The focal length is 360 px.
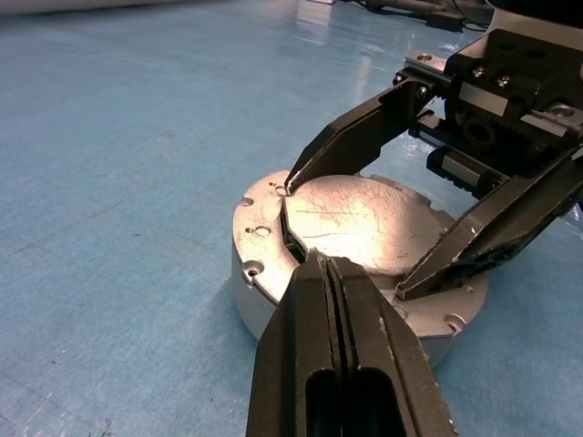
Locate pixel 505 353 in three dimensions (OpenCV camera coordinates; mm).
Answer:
(89, 55, 149)

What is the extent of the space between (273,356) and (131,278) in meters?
0.106

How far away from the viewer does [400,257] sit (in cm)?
12.1

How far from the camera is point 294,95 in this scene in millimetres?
332

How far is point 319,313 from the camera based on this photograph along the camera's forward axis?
0.071 metres

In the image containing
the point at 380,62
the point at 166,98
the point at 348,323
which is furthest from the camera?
the point at 380,62

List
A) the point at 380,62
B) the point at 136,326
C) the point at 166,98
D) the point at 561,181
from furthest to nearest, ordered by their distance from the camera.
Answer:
the point at 380,62 > the point at 166,98 > the point at 136,326 > the point at 561,181

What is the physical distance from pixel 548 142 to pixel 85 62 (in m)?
0.358

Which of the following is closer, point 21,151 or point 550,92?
point 550,92

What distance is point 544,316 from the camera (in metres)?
0.168

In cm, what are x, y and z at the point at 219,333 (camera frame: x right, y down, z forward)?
(-2.8, 4.3, 13.7)

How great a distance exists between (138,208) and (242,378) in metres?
0.104

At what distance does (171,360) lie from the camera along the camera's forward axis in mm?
127

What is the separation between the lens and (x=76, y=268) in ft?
0.493

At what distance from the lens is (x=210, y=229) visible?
0.588 feet

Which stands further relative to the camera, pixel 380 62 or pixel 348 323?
pixel 380 62

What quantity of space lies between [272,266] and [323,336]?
0.166 feet

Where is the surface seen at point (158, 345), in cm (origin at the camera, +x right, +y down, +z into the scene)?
(-4.8, 4.5, 13.0)

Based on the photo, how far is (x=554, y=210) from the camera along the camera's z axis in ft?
0.353

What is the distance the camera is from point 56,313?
0.438 feet

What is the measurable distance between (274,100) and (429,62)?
0.618ft

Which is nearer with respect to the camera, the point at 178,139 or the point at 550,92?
the point at 550,92

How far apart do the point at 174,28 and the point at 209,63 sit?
12.8 centimetres
